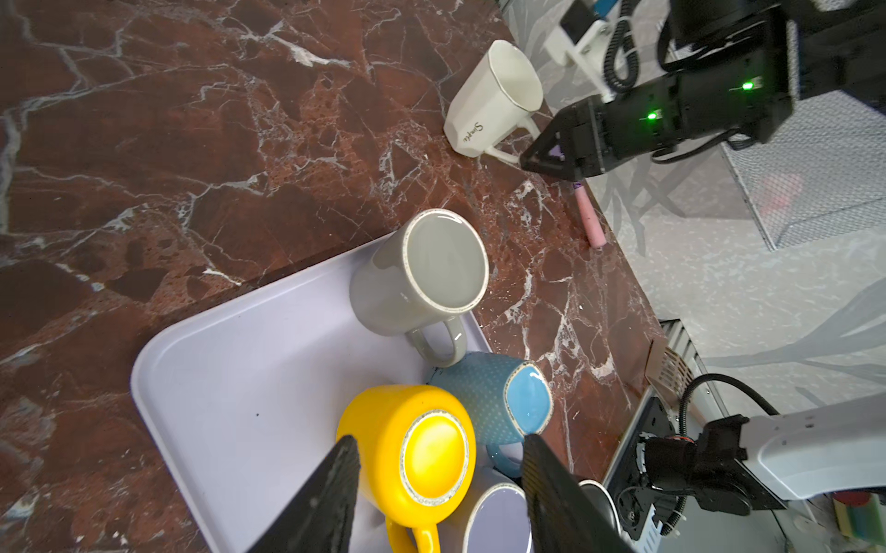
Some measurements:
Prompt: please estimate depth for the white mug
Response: 13 inches.

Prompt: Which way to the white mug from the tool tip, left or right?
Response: Right.

